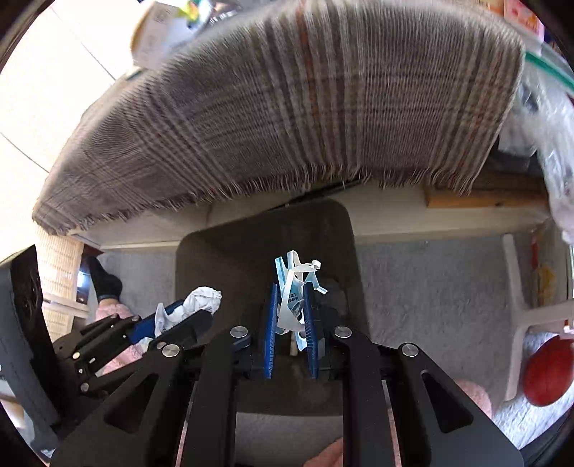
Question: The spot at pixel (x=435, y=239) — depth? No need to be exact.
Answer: 35 centimetres or so.

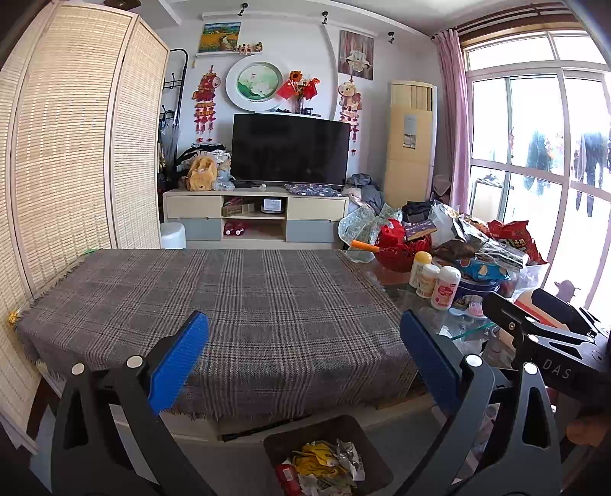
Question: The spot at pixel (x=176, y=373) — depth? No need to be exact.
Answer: 8 centimetres or so.

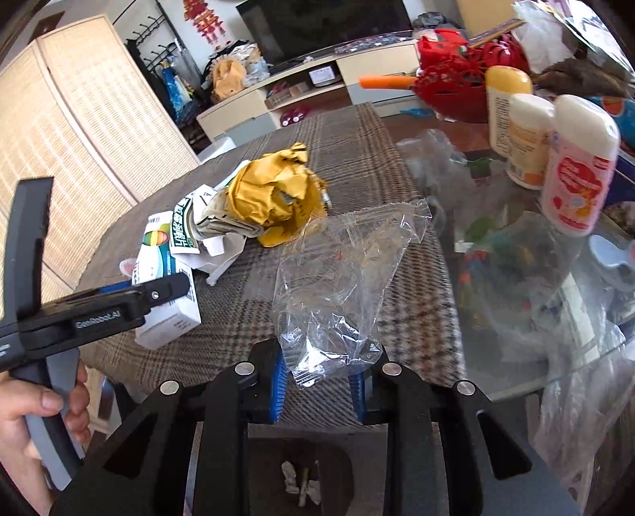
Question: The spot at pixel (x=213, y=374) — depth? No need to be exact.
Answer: 17 centimetres or so.

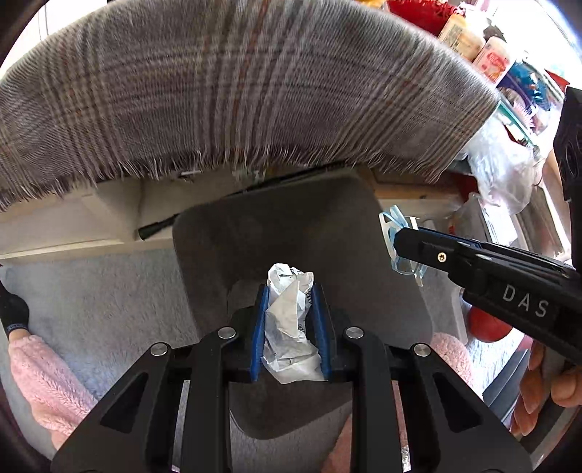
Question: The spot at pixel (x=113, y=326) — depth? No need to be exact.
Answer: 28 centimetres or so.

